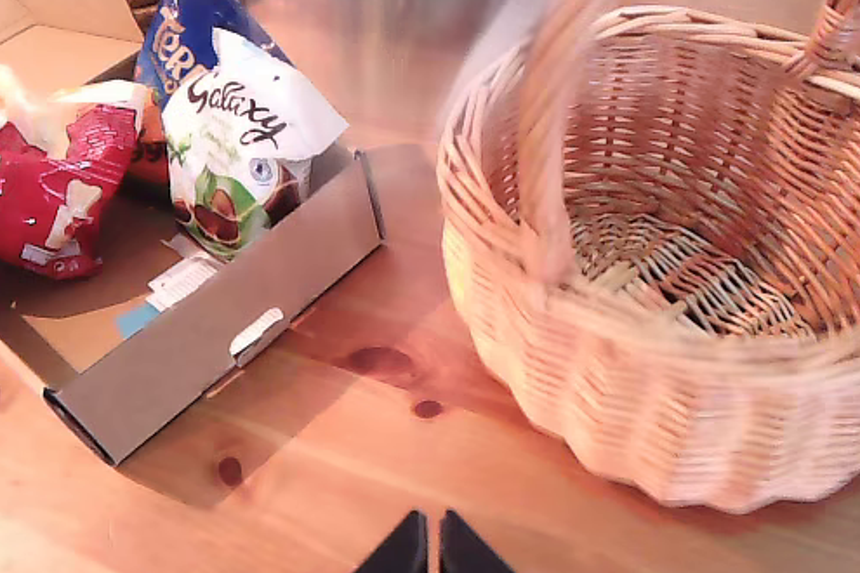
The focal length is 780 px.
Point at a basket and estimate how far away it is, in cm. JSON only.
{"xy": [704, 214], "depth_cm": 41.7}
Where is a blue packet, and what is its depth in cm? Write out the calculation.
Pixel: (197, 6)
Endpoints: (148, 86), (241, 5)
Apparent span = √((241 - 148)² + (86 - 5)²) = 123 px
True span ≈ 7.4 cm
Distance from the camera = focal length · true span / apparent span = 780 · 7.4 / 123 = 46.9 cm
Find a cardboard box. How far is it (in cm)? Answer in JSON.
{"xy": [51, 18], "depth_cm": 66.6}
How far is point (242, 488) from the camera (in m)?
0.381
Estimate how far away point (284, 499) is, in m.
0.375
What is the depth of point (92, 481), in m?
0.396
